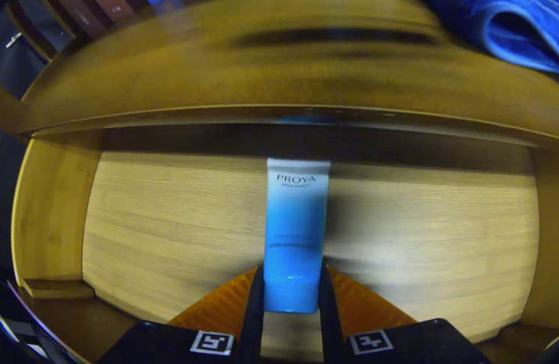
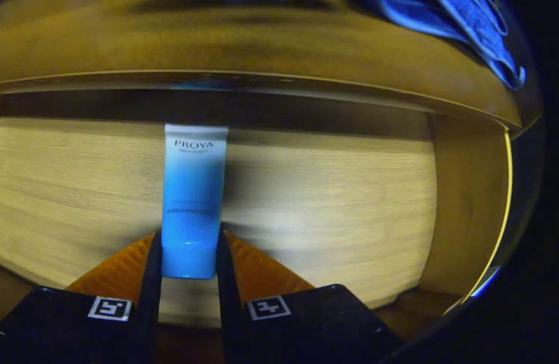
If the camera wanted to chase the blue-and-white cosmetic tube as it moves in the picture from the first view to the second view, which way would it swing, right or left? Left.
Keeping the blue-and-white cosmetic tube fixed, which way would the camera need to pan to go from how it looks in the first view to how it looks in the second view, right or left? Right.
